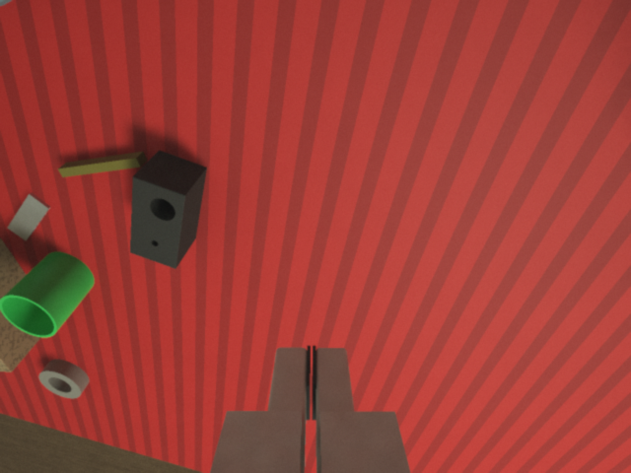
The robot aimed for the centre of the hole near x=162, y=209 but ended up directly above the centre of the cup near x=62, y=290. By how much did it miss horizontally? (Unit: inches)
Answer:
approximately 8 inches
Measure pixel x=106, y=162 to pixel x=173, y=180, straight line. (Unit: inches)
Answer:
approximately 3 inches
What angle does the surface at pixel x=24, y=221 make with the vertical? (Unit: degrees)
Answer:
approximately 90°
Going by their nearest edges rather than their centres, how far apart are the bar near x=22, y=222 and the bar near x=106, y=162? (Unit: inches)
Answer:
approximately 2 inches
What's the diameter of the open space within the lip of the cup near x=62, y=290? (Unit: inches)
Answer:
approximately 2 inches
